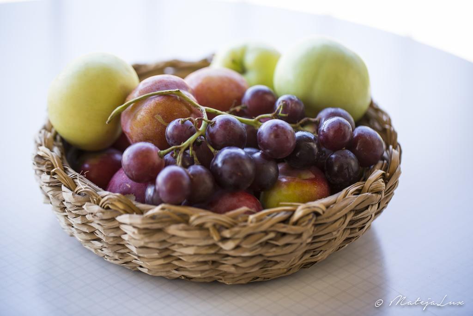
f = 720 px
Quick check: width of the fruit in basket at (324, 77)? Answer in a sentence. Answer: In reality, the fruit in basket at (324, 77) is 80 mm wide.
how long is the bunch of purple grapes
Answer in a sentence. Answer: The object referred to as the bunch of purple grapes is roughly 171 mm long.
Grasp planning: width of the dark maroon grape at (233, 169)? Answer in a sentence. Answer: To fit around the dark maroon grape at (233, 169), the fingers should spread 26 mm.
